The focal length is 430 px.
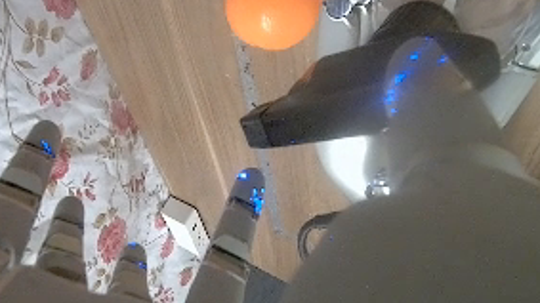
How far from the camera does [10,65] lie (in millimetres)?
476

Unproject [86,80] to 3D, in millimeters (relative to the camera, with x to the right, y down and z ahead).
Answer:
(-269, -97, 595)

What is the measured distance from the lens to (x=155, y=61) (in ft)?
1.856

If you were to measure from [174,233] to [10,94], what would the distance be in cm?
48.8

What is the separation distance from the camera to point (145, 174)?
77.9 centimetres

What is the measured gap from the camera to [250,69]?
1.618ft

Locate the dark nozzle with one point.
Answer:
(310, 119)

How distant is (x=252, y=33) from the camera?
0.353 m

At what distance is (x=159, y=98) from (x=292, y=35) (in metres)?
0.328

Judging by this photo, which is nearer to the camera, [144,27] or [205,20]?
[205,20]

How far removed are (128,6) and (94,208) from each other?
0.293m

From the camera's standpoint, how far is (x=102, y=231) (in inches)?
25.81

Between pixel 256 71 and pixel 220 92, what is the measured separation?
7.7 centimetres

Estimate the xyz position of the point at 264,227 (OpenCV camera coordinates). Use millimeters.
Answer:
(-15, 128, 777)

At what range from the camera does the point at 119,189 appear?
68.7 cm

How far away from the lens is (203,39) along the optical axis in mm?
494
